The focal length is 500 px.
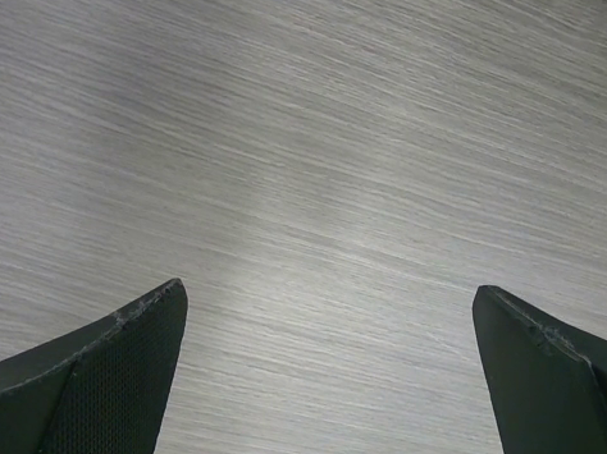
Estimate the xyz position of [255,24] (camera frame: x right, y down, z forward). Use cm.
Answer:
(-3.0, -12.9, 32.3)

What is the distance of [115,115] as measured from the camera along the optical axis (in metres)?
0.325

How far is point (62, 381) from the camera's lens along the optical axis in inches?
3.27

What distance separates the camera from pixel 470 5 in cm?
33.1

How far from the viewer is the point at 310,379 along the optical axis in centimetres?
35.6

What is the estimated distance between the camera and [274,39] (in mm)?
325

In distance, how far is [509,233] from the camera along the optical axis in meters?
0.352

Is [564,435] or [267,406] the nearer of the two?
[564,435]

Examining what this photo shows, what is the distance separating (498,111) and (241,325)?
0.231 meters

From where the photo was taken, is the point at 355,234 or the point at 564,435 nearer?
the point at 564,435

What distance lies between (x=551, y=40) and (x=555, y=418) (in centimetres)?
32.3

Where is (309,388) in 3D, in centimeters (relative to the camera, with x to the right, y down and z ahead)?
(0.4, 11.4, 35.6)

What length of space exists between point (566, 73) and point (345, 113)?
0.162 metres

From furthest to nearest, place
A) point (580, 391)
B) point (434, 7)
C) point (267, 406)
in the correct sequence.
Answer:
point (267, 406), point (434, 7), point (580, 391)

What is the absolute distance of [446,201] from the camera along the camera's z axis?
34.6 cm

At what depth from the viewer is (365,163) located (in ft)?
1.112

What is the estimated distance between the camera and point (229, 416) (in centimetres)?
35.5

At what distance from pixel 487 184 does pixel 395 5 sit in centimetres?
13.7

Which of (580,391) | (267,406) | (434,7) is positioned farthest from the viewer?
(267,406)

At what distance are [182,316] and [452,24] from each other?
0.923 ft

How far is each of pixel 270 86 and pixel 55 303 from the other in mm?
198

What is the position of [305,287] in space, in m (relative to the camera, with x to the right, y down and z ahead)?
(0.002, 0.041, 0.347)

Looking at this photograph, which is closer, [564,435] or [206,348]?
[564,435]
